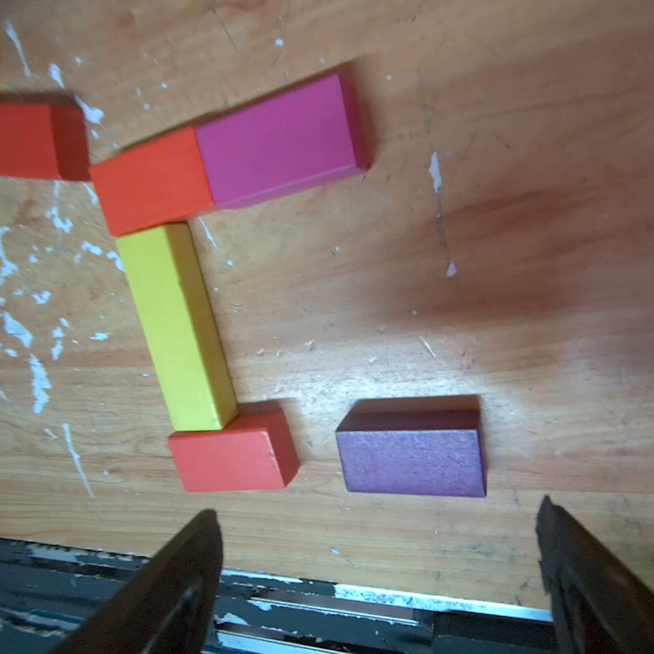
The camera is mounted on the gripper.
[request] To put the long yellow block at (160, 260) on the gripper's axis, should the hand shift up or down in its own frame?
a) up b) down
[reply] a
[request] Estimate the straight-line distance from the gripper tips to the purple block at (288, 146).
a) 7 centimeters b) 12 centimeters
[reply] b
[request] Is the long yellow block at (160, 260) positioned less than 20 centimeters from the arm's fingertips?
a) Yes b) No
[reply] a
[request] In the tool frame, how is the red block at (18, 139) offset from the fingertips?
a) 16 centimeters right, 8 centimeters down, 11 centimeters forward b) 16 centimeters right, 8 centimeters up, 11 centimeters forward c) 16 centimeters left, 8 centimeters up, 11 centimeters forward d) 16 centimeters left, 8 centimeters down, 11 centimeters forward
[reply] c
